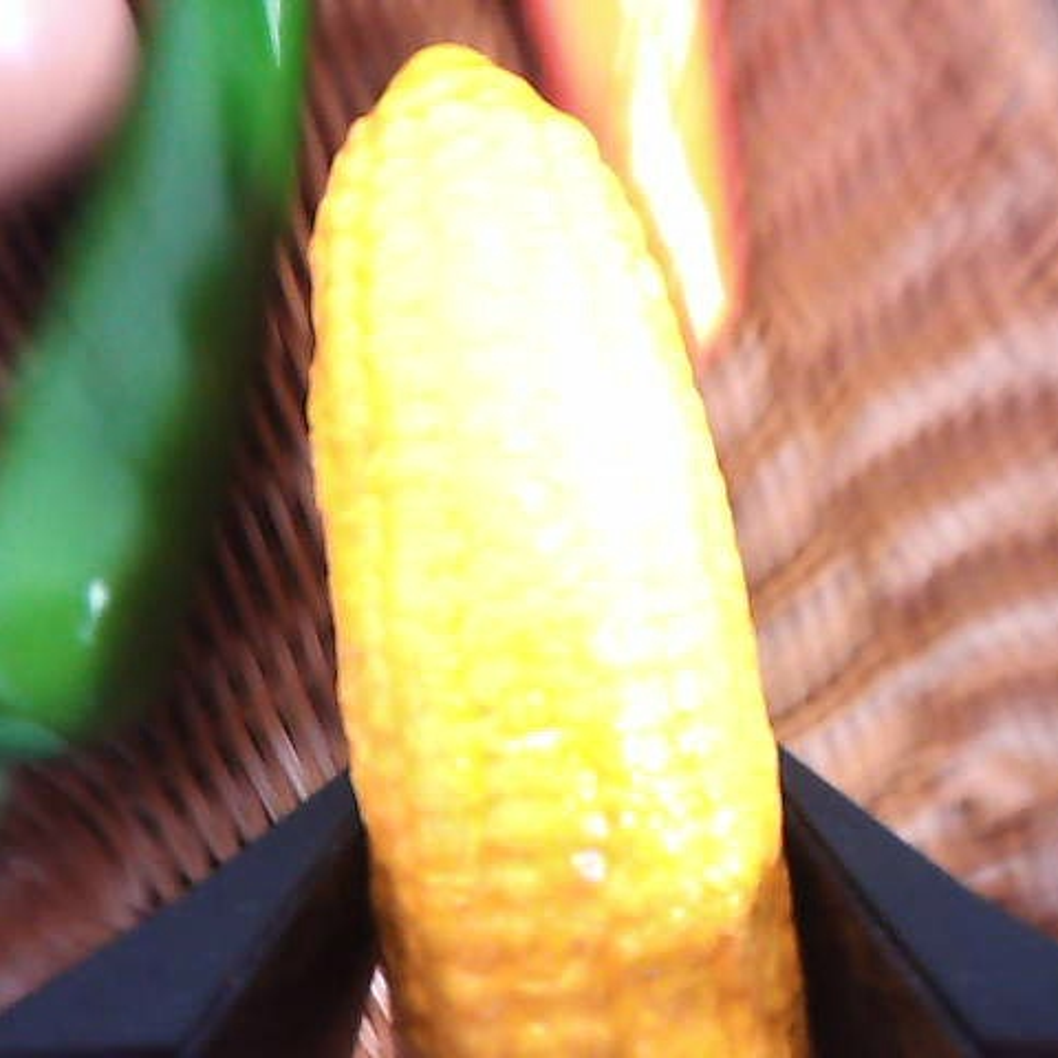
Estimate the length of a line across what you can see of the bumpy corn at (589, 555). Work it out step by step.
True size ≈ 4.0 cm
Edges: (332, 600), (734, 531)
Size in the image = √((734 - 332)² + (600 - 531)²) = 408 px
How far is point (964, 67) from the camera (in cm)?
14.1
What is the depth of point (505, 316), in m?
0.09
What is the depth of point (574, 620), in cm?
8.4
